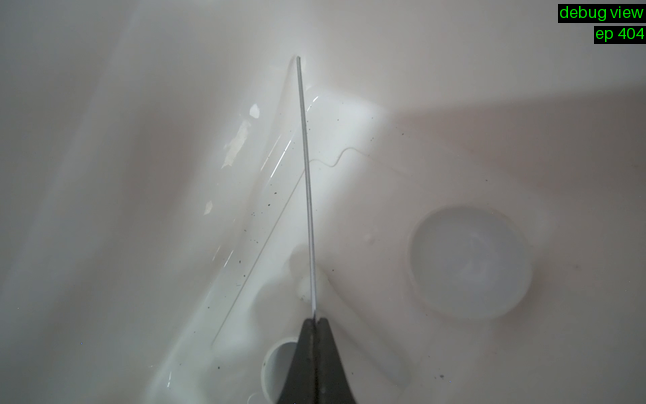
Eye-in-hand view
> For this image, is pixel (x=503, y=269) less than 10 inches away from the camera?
yes
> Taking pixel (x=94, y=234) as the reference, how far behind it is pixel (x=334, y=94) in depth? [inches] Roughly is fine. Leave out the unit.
3
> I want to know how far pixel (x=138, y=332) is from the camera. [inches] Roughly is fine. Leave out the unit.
6
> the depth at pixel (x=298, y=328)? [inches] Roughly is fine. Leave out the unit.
7
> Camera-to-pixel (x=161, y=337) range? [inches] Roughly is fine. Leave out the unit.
6
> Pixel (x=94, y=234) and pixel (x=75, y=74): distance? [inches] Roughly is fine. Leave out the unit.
2
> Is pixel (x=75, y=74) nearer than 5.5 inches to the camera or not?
yes
